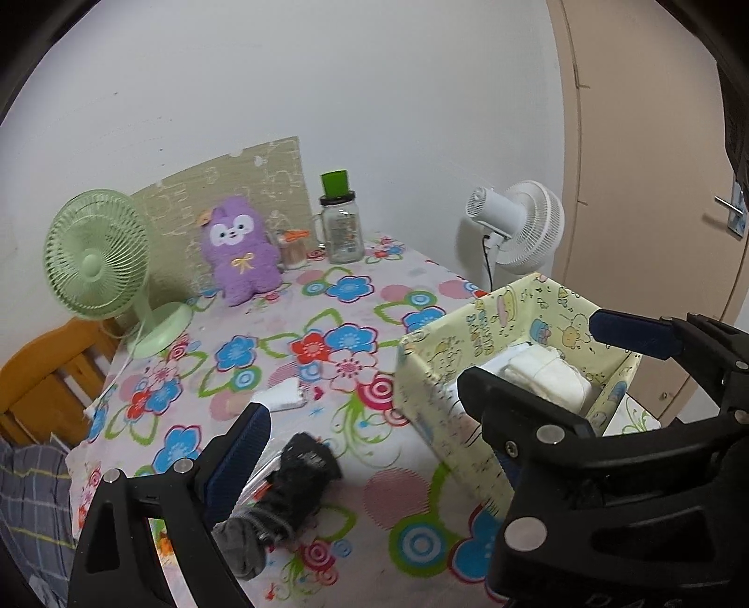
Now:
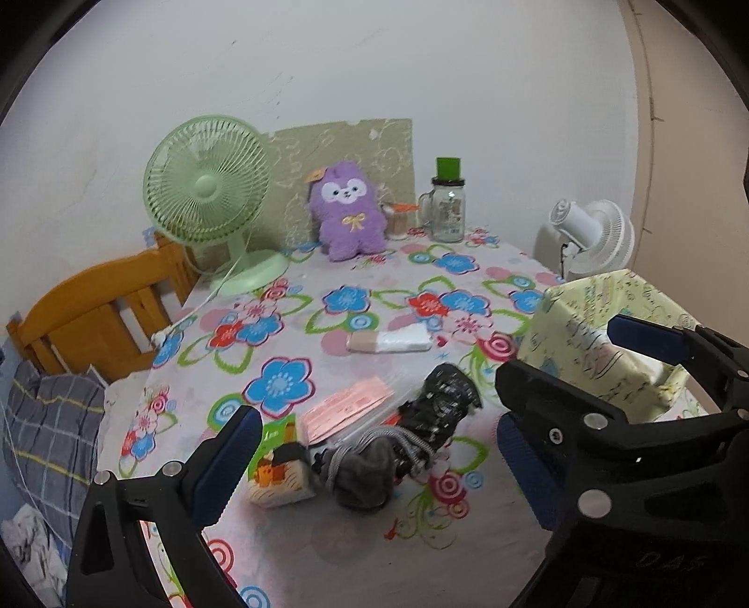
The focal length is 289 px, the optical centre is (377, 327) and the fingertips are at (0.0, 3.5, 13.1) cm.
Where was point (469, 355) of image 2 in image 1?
[345, 406]
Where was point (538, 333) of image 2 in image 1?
[403, 386]
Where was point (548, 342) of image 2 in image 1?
[414, 397]
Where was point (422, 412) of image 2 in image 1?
[280, 487]
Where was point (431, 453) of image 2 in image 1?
[288, 528]
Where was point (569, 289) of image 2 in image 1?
[439, 327]
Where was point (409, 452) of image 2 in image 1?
[264, 530]
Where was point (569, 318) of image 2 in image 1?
[423, 377]
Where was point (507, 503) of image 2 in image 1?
[377, 571]
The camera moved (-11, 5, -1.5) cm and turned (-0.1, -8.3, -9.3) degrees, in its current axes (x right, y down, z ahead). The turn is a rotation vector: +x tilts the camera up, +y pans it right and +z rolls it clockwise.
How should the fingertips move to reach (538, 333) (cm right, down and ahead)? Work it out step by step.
Same point in image 1: (403, 386)
Lens distortion: too large to triangulate
Depth ≈ 25.4 cm
Right of the camera ≈ 15.8 cm
Down from the camera ≈ 0.6 cm
Offset = (right, down, depth) - fingertips = (15.8, 0.6, 25.4) - (0.0, 3.5, 13.1) = (15.8, -2.9, 12.3) cm
Would the fingertips close on that exact spot? no
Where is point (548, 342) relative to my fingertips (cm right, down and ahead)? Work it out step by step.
Same point in image 1: (414, 397)
Lens distortion: too large to triangulate
Depth ≈ 24.1 cm
Right of the camera ≈ 16.3 cm
Down from the camera ≈ 1.4 cm
Offset = (right, down, depth) - fingertips = (16.3, 1.4, 24.1) - (0.0, 3.5, 13.1) = (16.3, -2.1, 11.0) cm
Would the fingertips close on that exact spot? no
